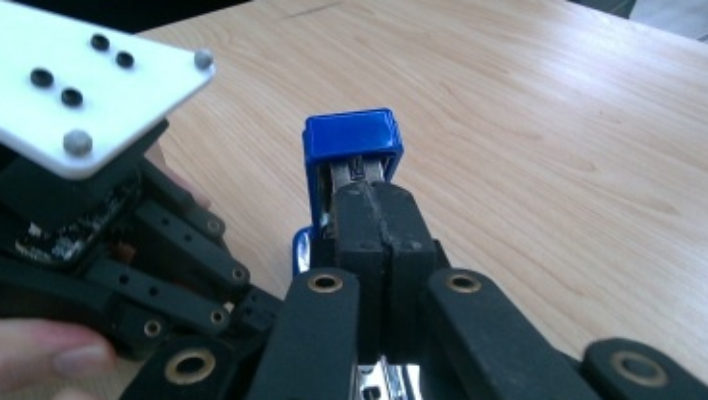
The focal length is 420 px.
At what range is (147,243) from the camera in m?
0.148

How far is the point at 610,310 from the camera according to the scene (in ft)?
0.682

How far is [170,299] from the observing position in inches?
5.27

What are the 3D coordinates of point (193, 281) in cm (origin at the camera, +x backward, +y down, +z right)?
(-15.4, 3.1, -6.0)

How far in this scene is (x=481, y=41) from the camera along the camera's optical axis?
0.415m

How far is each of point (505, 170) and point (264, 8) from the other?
0.354 m

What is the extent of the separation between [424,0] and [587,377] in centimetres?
50.9

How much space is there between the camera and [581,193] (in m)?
0.265

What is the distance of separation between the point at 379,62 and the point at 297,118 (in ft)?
0.372

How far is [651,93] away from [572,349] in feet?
0.851

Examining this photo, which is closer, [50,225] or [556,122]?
[50,225]

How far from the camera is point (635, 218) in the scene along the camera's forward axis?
251mm

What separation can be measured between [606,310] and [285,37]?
1.205 ft

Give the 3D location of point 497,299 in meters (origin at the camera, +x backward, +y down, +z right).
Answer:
(-0.068, 0.016, 0.023)

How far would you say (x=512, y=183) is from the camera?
272mm

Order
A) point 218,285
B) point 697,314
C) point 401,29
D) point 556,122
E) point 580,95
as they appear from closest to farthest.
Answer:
point 218,285, point 697,314, point 556,122, point 580,95, point 401,29

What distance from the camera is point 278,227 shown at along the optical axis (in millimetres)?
246

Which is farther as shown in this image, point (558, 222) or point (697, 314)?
point (558, 222)

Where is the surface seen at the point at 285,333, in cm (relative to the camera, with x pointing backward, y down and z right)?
(-5.9, 1.9, -1.0)

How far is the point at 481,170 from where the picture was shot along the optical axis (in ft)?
0.922

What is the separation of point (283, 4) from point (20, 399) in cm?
45.1

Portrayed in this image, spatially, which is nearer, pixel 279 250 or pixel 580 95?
pixel 279 250

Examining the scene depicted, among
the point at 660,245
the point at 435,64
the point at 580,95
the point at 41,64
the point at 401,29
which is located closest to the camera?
the point at 41,64
